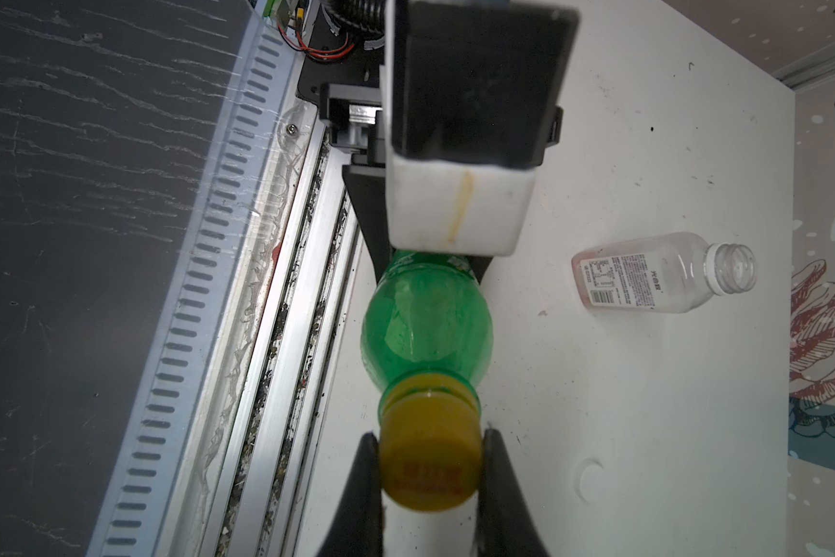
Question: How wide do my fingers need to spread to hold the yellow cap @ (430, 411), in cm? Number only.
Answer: 2.7

